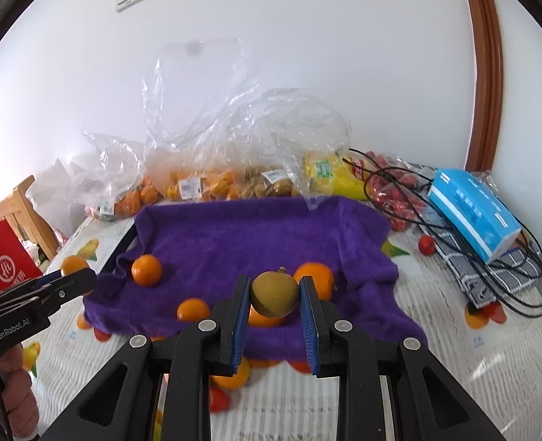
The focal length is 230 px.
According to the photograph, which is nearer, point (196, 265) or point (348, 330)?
point (348, 330)

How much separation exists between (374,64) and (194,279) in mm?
485

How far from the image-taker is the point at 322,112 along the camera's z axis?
213 mm

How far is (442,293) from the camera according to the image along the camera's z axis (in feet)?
0.650

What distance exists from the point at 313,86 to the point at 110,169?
401 mm

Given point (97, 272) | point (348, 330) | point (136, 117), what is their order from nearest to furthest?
point (348, 330), point (97, 272), point (136, 117)

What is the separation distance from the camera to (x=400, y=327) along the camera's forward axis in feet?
0.516

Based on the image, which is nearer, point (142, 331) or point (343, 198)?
point (142, 331)

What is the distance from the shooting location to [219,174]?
0.385 metres

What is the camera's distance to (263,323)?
0.182 meters

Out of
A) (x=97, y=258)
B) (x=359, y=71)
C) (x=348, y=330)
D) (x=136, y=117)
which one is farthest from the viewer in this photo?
(x=136, y=117)

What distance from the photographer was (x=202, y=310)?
0.197m

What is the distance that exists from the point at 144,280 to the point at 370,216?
11.86 inches

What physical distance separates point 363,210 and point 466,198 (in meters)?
0.158

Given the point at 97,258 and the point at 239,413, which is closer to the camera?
the point at 239,413

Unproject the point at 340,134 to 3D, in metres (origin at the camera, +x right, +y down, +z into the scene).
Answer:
(0.081, -0.102, 0.246)

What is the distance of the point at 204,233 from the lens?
1.082 feet

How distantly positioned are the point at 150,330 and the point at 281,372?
0.130m

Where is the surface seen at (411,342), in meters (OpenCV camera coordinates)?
(0.050, 0.044, 0.062)

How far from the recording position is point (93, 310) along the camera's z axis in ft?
0.608

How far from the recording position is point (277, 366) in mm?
174

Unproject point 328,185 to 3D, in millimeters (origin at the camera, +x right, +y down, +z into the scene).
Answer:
(89, -53, 339)

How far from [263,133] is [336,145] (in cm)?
10.5
